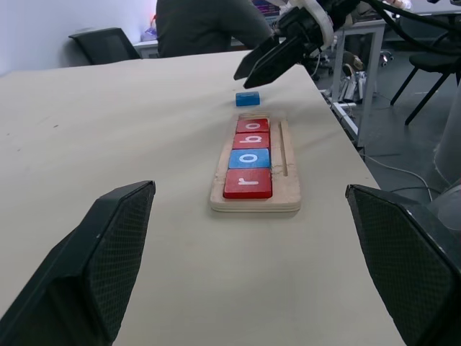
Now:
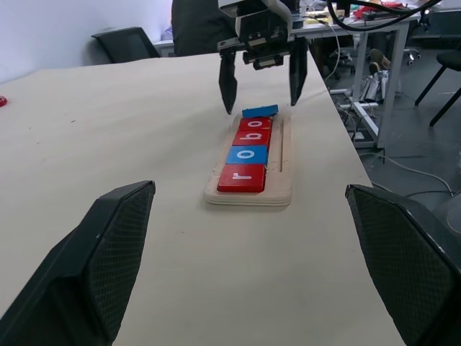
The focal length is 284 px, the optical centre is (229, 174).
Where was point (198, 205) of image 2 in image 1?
[203, 213]
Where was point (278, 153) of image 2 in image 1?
[280, 157]
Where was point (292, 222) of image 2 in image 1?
[305, 228]
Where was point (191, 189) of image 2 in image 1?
[194, 196]
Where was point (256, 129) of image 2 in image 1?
[254, 131]
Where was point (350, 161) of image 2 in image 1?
[353, 163]
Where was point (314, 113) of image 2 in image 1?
[310, 114]
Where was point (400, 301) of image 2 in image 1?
on the gripper
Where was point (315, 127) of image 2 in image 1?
[313, 128]
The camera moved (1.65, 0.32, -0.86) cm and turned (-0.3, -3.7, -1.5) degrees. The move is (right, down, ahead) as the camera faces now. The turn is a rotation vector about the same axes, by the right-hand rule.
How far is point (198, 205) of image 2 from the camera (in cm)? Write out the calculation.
Same point in image 1: (203, 213)
Lens distortion: small
With the camera's turn undone = (203, 213) rotated by (0.3, 3.7, 1.5) degrees = (220, 211)
Shift in x = 220 - 198 = 22 px
Pixels from centre = 220 - 229 = -9 px
Depth = (focal length * move right - pixels from centre * move ahead) / shift = (284 * 1.65 - (-9) * (-0.86)) / 22 = (468.6 - 7.74) / 22 = 460.86 / 22 = 20.9 cm
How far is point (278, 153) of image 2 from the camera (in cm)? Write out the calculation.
Same point in image 1: (280, 157)
Lens distortion: small
With the camera's turn undone = (280, 157) rotated by (0.3, 3.7, 1.5) degrees = (300, 157)
Shift in x = 300 - 278 = 22 px
Pixels from centre = 300 - 229 = 71 px
Depth = (focal length * move right - pixels from centre * move ahead) / shift = (284 * 1.65 - 71 * (-0.86)) / 22 = (468.6 - (-61.06)) / 22 = 529.66 / 22 = 24.1 cm
